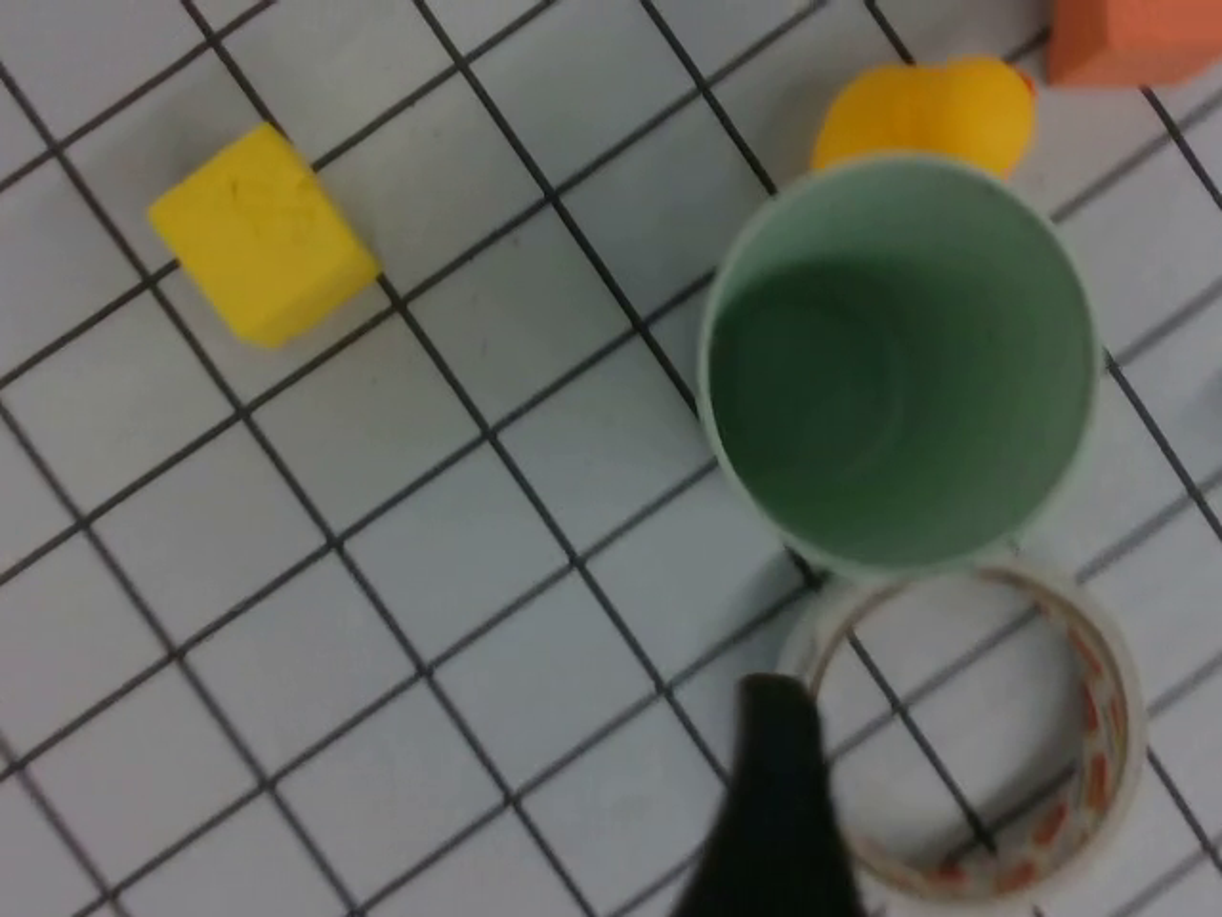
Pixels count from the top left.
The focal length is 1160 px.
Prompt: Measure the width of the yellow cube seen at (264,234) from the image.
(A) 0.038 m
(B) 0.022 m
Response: (A)

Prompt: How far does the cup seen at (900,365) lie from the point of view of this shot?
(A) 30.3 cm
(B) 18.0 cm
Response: (A)

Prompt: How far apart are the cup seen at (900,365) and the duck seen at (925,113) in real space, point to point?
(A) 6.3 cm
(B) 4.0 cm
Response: (A)

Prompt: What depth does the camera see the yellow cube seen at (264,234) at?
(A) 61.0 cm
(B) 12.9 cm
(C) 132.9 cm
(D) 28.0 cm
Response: (D)

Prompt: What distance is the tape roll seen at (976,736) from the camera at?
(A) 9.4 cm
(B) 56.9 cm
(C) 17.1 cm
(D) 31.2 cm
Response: (D)

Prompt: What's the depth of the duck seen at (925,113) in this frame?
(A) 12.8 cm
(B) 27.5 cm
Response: (B)

